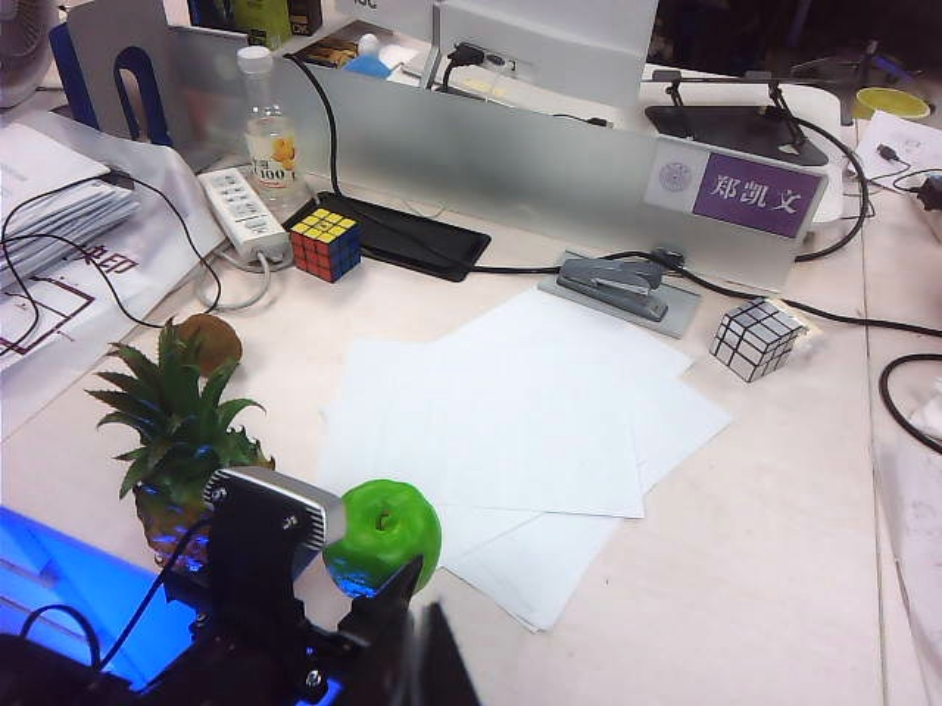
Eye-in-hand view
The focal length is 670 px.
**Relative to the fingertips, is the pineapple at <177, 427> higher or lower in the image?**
Higher.

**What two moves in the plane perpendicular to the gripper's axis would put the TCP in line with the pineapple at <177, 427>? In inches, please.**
7 inches to the left, then 7 inches down.

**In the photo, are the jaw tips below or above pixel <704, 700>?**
Above.

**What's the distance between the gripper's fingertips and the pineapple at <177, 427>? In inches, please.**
14 inches.

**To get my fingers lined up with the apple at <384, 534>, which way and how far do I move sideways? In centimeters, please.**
6 centimeters to the left.

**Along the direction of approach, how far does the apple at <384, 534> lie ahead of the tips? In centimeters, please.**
24 centimeters.

